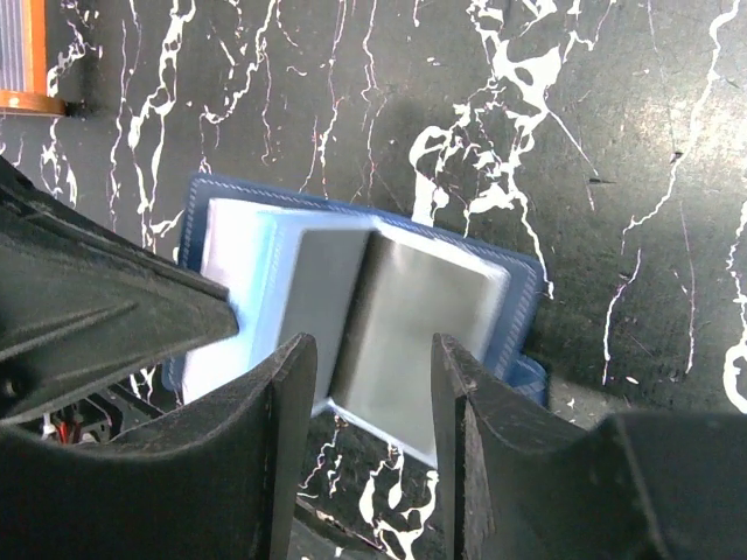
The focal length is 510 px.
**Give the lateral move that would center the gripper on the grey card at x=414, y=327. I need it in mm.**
My estimate is 16 mm to the right.

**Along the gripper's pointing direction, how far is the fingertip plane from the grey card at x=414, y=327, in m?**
Estimated 0.044 m.

